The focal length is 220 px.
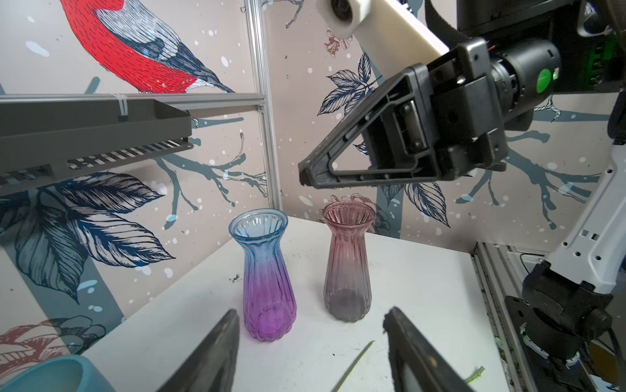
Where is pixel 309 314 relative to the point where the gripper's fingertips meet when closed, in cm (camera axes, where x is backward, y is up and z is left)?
(-38.1, -19.7, 0.4)

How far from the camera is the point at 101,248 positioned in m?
0.452

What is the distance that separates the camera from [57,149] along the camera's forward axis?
268 mm

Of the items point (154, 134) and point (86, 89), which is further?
point (86, 89)

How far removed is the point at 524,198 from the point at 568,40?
1.907ft

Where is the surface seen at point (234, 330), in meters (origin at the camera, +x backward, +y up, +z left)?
(-0.090, -0.053, 0.031)

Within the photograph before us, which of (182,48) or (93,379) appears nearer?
(93,379)

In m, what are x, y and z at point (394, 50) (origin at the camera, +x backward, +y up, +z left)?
(-0.149, 0.088, -0.056)

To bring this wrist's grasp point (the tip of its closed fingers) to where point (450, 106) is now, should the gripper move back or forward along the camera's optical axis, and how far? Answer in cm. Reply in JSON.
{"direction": "forward", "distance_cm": 2.9}

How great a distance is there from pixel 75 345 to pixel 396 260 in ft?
2.374

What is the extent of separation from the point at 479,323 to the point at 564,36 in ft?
1.551

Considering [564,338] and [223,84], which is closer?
[564,338]

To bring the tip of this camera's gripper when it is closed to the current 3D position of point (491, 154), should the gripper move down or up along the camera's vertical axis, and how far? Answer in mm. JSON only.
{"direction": "up", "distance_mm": 70}

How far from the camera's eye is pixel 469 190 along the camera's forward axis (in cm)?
62.3

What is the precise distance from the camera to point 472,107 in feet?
0.377

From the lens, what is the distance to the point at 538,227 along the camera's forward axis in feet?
1.946

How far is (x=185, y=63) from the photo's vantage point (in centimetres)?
56.3

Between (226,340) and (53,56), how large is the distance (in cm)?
56.1

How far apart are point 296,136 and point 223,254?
448 millimetres

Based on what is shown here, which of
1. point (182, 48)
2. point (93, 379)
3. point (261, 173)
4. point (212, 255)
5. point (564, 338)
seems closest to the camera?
point (93, 379)

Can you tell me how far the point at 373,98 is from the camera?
5.46 inches

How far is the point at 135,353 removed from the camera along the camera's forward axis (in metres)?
0.413

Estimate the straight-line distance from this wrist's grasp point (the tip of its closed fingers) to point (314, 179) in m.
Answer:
0.071

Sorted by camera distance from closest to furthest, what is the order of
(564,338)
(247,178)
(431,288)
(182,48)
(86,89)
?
(564,338)
(86,89)
(431,288)
(182,48)
(247,178)

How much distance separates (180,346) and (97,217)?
291 mm

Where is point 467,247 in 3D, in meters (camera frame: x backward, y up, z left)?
(-0.687, -0.164, -0.488)

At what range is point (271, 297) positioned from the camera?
0.394 meters
